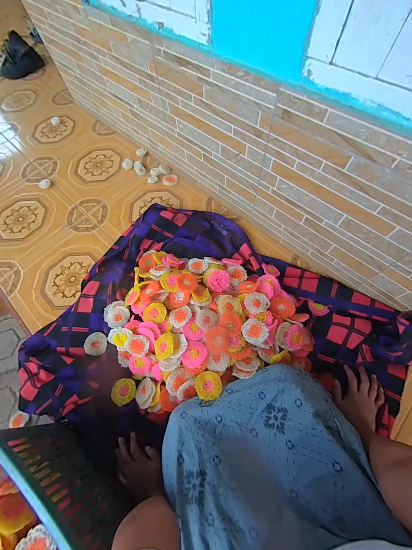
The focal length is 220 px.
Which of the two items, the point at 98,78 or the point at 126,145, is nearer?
the point at 98,78

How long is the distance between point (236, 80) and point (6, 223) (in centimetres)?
95.5

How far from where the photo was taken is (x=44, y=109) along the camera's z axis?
112.9cm

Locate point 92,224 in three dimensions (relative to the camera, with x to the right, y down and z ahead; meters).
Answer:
(-0.435, -0.192, 0.843)

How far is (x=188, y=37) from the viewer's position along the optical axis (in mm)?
500

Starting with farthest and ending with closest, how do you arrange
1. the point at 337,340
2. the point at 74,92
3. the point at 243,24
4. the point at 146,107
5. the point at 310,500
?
the point at 74,92, the point at 146,107, the point at 337,340, the point at 243,24, the point at 310,500

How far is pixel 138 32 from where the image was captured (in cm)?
57.5

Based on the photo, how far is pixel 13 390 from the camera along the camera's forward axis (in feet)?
2.37

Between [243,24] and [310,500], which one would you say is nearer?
[310,500]

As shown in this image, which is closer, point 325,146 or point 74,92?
point 325,146

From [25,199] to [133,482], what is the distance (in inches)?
41.57

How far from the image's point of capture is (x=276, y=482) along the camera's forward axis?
39.6cm

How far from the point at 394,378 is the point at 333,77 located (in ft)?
2.25

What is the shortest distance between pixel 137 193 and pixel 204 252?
40.1 centimetres

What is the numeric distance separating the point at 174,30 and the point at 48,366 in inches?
35.41

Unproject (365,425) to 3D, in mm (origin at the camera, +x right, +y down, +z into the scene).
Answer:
(375, 353, 516)

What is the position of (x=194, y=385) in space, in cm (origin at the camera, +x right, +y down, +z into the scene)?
(-2.7, 27.4, 54.5)

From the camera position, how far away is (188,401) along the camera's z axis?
0.52 m

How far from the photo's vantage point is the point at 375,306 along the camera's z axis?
2.058ft

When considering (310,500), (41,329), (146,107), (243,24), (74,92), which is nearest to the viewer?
(310,500)

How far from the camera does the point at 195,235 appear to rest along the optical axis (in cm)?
76.9

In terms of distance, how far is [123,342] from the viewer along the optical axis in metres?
0.59

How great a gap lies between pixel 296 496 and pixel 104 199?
1.02 m
